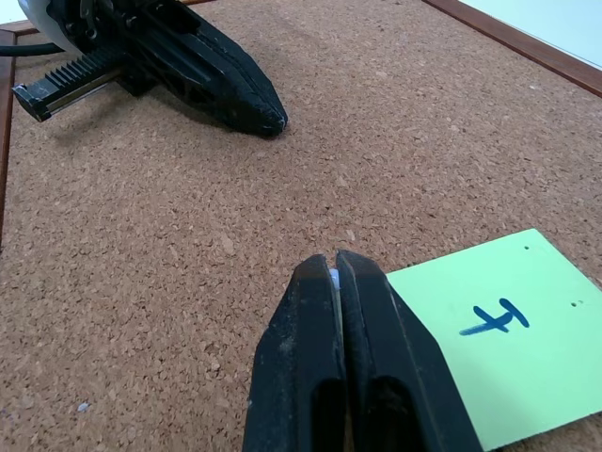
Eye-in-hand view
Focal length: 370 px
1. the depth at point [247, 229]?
Point [247, 229] appears at a camera distance of 12.9 centimetres.
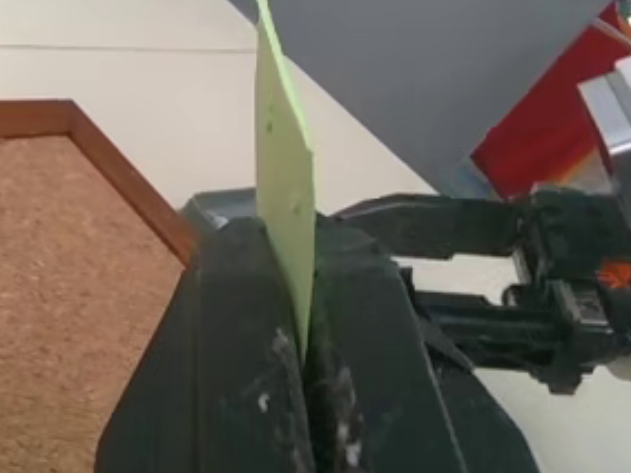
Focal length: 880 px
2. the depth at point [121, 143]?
Point [121, 143] appears at a camera distance of 36.1 centimetres.
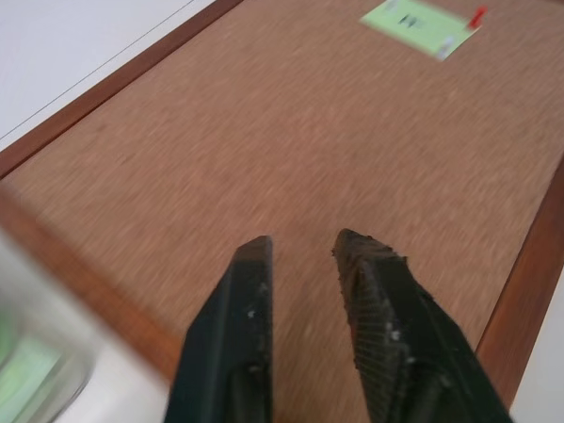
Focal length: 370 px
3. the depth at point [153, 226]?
Point [153, 226] appears at a camera distance of 20.2 centimetres.
